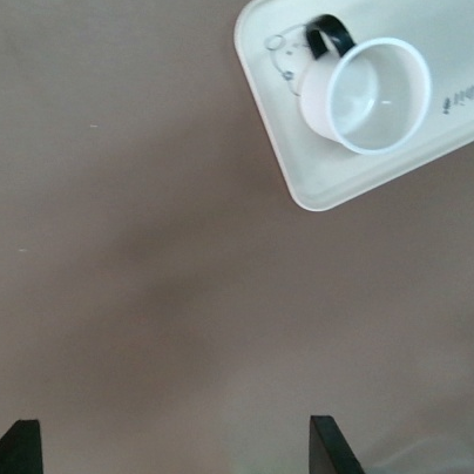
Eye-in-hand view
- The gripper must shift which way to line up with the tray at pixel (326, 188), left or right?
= right
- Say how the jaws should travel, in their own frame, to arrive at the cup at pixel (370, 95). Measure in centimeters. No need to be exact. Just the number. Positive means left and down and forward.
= [-18, -20, 32]
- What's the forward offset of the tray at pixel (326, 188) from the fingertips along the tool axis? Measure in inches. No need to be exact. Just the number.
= 13
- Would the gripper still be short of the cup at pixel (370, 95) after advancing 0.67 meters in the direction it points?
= nope
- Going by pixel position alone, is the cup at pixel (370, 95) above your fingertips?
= yep
